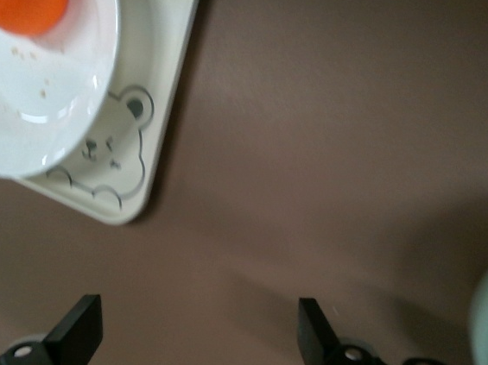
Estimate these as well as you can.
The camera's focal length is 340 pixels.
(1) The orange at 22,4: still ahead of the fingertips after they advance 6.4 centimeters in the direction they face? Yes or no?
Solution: Yes
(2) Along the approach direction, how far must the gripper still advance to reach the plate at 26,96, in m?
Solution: 0.159 meters
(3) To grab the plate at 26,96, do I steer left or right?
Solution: Left
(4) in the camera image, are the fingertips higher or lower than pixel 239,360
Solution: Higher
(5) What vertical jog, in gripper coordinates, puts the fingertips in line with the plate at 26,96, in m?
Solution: Up 0.123 meters
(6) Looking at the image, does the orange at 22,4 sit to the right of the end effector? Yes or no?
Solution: No
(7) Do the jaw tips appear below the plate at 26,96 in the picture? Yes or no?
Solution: Yes
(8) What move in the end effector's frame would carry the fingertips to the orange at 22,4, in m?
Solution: Left 0.137 meters / up 0.181 meters / forward 0.102 meters
